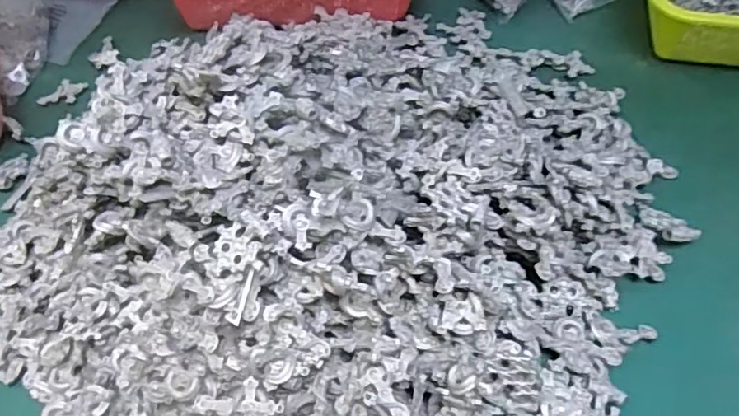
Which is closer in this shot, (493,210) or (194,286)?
(194,286)

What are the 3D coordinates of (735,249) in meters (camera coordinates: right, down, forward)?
(0.274, 0.031, 0.517)

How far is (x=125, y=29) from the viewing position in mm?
684

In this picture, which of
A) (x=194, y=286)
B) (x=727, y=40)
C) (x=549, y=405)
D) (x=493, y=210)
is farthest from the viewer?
(x=727, y=40)

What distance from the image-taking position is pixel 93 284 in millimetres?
414

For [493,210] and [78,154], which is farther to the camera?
[493,210]

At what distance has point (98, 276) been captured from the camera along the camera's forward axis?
41.4 centimetres

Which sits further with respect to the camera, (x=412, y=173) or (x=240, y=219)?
(x=412, y=173)

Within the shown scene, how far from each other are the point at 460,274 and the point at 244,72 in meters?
0.206

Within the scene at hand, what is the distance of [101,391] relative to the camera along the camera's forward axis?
1.266 feet

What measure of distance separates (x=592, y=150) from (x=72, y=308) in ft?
1.389

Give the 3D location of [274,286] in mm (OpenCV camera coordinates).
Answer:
(-63, 51, 393)

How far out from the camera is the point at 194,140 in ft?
1.326

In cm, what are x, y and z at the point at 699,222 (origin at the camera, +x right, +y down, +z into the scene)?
(25.8, 1.1, 53.4)

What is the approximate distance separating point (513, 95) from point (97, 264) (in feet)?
1.148

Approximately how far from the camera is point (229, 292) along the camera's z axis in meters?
0.369

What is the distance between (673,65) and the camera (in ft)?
2.180

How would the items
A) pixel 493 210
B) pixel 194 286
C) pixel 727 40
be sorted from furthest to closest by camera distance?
pixel 727 40 > pixel 493 210 > pixel 194 286

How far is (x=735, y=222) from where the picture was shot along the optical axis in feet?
1.754

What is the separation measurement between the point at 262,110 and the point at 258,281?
11.2cm

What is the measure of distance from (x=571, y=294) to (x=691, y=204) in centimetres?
15.4

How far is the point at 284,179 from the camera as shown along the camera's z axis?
39.2 cm

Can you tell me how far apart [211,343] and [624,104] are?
453 millimetres
